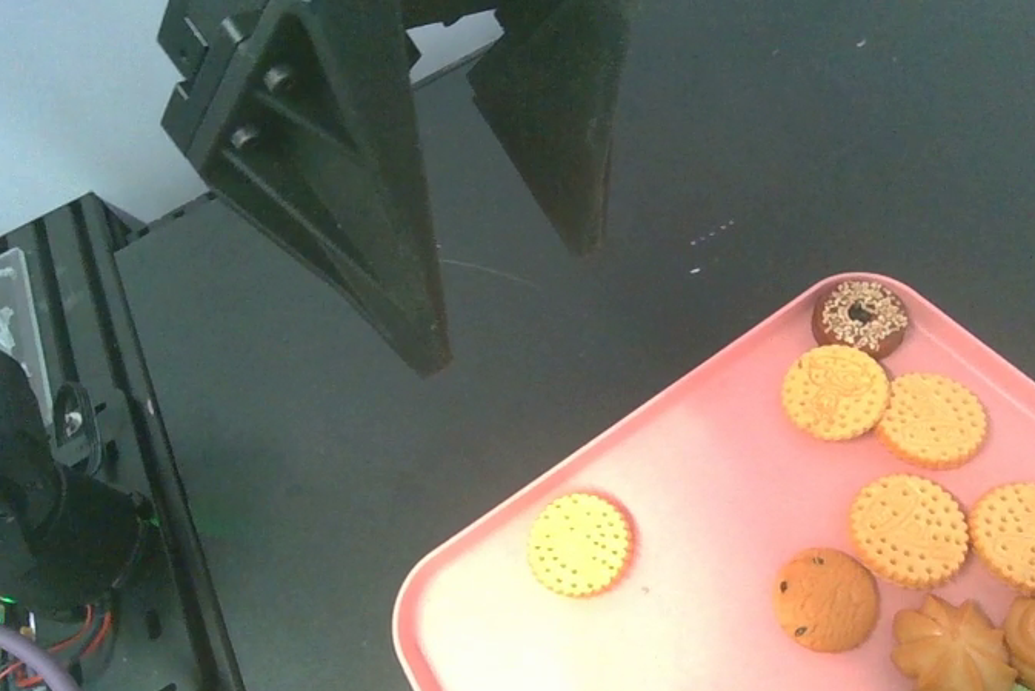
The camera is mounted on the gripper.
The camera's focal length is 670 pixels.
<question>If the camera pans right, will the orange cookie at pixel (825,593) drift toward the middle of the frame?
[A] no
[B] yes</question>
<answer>B</answer>
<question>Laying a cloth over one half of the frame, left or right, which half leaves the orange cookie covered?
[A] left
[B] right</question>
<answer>B</answer>
